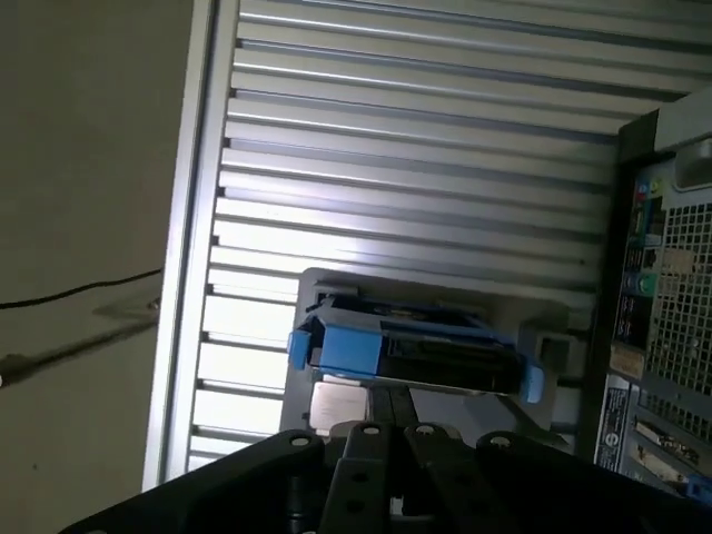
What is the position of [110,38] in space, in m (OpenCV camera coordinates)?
(-0.635, -0.606, 1.123)

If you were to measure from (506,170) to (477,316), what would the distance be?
0.12m

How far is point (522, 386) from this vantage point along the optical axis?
199 mm

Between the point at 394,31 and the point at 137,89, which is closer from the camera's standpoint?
the point at 394,31

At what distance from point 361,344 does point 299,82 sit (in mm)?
243

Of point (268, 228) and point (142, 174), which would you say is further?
point (142, 174)

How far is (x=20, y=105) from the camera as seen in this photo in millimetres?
1138

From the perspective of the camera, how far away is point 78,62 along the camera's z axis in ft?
3.70

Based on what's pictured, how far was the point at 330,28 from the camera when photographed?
1.139 ft

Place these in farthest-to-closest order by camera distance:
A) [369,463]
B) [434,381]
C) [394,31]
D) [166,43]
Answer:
[166,43], [394,31], [434,381], [369,463]

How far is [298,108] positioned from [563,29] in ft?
0.72

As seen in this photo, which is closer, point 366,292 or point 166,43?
point 366,292

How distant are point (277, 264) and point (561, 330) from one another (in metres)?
0.23

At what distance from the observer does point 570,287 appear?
1.147 feet

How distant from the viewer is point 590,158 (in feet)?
1.13

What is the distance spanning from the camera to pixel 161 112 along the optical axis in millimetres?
1124

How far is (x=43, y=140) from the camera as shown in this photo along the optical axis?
1.14 meters

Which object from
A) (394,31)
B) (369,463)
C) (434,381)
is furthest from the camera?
(394,31)

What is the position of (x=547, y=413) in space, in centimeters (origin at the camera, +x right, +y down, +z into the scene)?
(15.4, 11.3, 35.1)

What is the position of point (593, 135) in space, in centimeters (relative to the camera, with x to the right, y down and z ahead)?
(18.7, -10.9, 34.4)

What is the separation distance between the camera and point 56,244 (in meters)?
1.15

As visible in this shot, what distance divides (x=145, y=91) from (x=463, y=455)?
1.27 m

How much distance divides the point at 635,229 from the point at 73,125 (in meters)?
1.29
